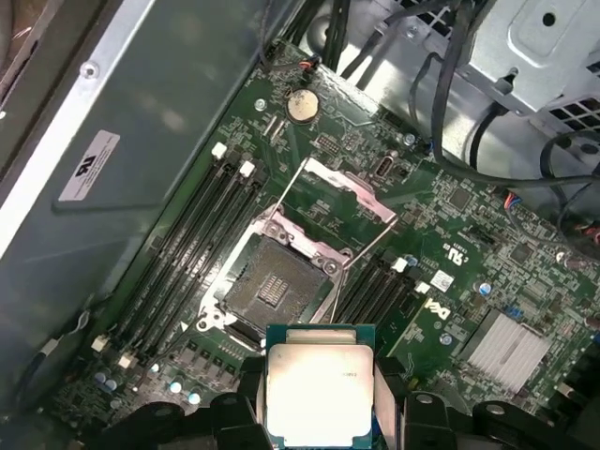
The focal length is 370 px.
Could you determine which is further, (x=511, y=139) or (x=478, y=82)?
(x=511, y=139)

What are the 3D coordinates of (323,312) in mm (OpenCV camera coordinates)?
(17, 57, 256)

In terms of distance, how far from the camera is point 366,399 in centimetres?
14.6

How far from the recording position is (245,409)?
0.333 feet

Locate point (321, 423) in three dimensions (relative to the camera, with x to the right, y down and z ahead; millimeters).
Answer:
(8, 77, 146)

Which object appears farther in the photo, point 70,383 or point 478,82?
point 70,383

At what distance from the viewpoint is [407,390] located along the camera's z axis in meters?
0.117

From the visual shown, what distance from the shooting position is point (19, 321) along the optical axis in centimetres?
16.0

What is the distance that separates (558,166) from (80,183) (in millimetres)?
302

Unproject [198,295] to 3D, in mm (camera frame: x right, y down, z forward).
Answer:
(-70, 45, 254)

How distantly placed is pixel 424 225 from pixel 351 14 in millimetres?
156

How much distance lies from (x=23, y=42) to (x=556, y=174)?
1.281 feet

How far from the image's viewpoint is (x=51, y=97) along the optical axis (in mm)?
98

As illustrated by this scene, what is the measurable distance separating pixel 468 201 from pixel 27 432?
30.9cm

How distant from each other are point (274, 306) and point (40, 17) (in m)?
0.255

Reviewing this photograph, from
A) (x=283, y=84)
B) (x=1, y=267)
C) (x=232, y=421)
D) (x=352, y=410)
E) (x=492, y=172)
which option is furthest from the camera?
(x=492, y=172)

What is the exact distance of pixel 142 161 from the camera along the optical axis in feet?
0.582

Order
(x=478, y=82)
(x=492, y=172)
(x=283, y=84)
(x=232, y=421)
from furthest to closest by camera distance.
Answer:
(x=492, y=172), (x=283, y=84), (x=478, y=82), (x=232, y=421)

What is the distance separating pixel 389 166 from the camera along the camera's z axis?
9.39 inches

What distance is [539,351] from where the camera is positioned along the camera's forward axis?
0.834ft

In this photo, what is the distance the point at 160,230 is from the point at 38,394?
0.127 m

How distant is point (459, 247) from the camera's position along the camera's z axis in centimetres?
25.7

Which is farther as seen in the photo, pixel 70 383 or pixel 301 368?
pixel 70 383
